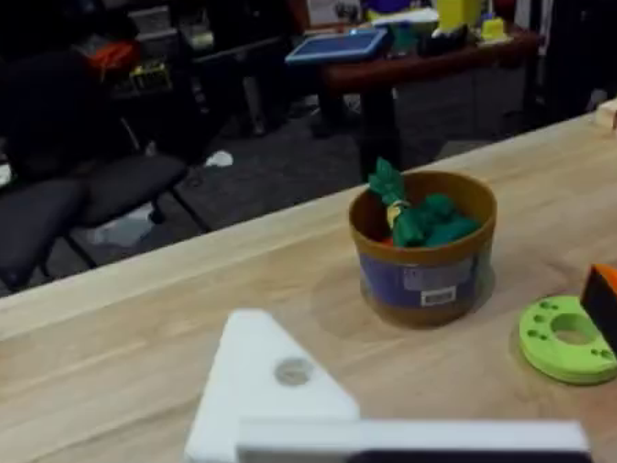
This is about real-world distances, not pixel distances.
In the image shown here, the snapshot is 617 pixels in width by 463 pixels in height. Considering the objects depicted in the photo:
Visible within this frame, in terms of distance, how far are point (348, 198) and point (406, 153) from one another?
207.9 cm

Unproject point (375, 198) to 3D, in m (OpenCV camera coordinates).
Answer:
(0.069, -0.034, 0.504)

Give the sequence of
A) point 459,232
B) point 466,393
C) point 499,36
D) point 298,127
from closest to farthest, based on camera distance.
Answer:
point 466,393
point 459,232
point 499,36
point 298,127

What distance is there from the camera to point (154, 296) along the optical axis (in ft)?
1.95

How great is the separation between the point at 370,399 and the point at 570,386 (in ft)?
0.53

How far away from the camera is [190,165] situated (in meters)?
3.15

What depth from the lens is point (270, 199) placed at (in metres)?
2.62

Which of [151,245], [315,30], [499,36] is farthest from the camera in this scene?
[151,245]

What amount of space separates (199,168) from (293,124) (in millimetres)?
730

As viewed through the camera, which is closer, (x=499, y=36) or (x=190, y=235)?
(x=499, y=36)

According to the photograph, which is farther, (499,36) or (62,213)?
(62,213)

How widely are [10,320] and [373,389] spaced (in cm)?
43.9

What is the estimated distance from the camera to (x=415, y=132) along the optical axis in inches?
113.29

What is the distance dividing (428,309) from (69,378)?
0.35 m

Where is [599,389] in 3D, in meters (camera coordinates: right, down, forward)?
(0.230, 0.125, 0.374)

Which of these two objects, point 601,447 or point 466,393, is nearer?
point 601,447

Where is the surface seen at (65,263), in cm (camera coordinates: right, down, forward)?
(-106.6, 14.1, 232.0)

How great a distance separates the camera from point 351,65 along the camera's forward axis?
5.154 ft

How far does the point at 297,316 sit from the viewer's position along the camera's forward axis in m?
0.52

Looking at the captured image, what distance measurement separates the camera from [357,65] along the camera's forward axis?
1.56 meters

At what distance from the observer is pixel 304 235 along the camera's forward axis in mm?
638

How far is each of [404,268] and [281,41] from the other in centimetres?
310.4

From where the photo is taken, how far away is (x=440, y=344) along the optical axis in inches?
17.59
